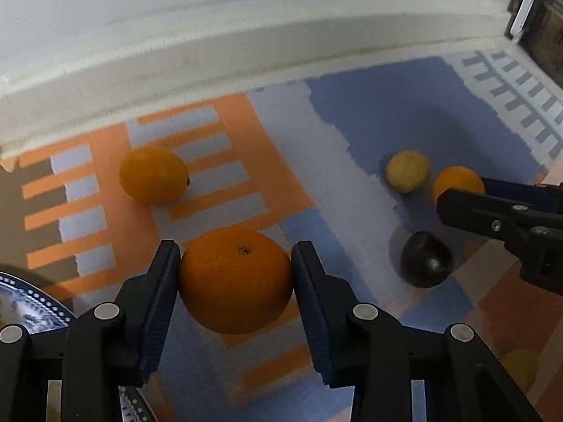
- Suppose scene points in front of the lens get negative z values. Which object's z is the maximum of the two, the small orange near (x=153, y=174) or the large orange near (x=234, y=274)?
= the large orange
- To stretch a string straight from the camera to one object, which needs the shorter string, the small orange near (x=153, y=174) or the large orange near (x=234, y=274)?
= the large orange
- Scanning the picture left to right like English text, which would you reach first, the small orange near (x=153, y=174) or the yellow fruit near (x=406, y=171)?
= the small orange
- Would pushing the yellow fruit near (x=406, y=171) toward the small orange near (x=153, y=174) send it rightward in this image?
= no
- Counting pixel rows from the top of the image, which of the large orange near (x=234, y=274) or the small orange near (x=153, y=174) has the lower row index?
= the small orange
